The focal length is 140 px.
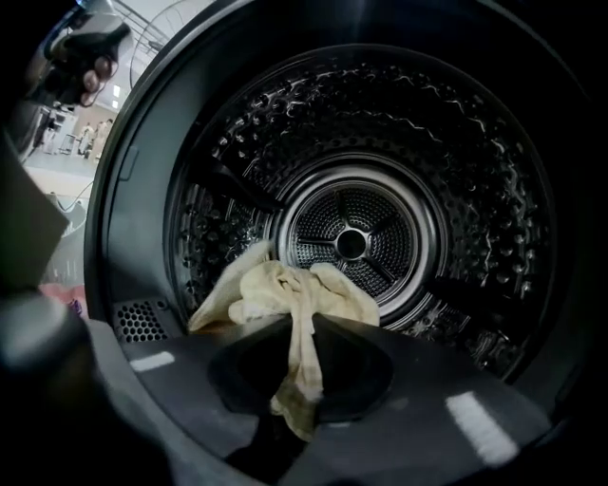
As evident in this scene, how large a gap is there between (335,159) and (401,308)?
20.17 inches

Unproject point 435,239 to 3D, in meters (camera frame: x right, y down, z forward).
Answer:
(0.405, -0.023, 0.351)

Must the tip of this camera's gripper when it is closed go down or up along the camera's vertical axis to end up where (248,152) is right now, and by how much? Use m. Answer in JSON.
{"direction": "up", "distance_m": 0.274}

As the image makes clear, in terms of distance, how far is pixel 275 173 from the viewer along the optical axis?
40.2cm

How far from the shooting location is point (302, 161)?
1.378 feet

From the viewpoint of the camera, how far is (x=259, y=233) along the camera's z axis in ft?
1.484

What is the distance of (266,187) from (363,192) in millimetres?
303

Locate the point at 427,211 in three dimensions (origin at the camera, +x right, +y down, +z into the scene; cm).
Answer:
(38.1, -11.1, 35.6)

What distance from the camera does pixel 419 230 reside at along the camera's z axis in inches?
14.83

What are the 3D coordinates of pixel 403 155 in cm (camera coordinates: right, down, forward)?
(29.4, -27.4, 33.4)

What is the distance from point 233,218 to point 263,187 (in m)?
0.133

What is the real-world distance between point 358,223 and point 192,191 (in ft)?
1.448

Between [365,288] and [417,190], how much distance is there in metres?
0.349

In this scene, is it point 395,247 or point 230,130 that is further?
point 395,247

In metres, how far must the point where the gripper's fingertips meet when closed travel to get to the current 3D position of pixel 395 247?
0.419

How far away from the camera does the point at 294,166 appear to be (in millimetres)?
424

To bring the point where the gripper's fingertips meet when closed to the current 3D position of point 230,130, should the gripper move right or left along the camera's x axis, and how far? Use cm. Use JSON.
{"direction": "left", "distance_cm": 13.8}

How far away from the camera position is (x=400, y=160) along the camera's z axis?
0.348 m

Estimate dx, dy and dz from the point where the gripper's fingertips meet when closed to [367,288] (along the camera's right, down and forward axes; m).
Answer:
(0.206, 0.078, 0.318)

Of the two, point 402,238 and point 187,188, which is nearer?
point 187,188

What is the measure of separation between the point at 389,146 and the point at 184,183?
521 millimetres

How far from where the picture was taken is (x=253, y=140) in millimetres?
274

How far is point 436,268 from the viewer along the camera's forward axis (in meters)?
0.341

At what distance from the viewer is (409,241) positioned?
38.9 cm
